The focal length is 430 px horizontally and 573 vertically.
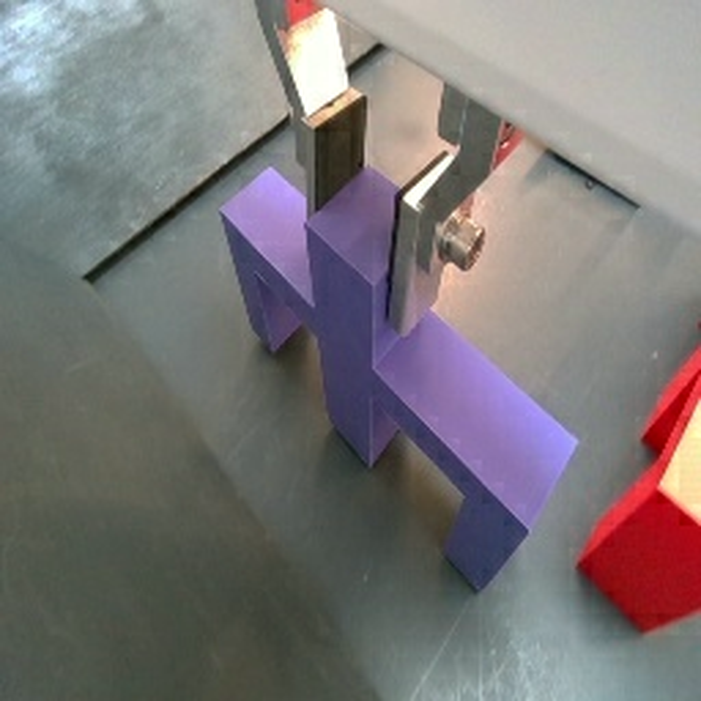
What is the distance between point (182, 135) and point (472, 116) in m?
0.260

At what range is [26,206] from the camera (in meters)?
0.260

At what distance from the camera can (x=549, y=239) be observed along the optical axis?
271 mm

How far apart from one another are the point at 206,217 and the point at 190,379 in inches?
4.00

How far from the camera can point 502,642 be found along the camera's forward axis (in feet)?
0.575

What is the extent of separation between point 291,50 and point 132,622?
0.139 metres

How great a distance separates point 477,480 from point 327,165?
0.098 metres

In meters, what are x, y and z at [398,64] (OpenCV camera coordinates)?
(0.049, -0.190, 0.374)

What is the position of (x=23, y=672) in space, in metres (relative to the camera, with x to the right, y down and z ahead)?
(-0.079, 0.060, 0.106)

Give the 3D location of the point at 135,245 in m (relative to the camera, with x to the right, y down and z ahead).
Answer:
(-0.142, -0.056, 0.293)

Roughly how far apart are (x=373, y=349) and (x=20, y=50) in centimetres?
26.6

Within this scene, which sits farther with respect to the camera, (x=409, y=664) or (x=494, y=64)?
(x=409, y=664)

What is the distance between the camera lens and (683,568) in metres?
0.140

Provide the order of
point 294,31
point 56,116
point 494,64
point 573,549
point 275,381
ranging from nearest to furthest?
point 494,64
point 294,31
point 573,549
point 275,381
point 56,116

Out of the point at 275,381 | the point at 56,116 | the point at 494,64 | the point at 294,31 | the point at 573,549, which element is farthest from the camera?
the point at 56,116

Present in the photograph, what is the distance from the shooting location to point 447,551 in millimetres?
190

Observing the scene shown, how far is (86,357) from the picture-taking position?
212 millimetres

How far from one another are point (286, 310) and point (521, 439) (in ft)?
0.436

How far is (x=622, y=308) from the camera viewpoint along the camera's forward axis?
244mm

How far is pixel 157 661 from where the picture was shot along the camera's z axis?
0.412 feet

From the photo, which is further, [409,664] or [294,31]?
[409,664]

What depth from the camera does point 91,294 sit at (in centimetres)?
26.0

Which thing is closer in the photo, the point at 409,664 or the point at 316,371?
the point at 409,664
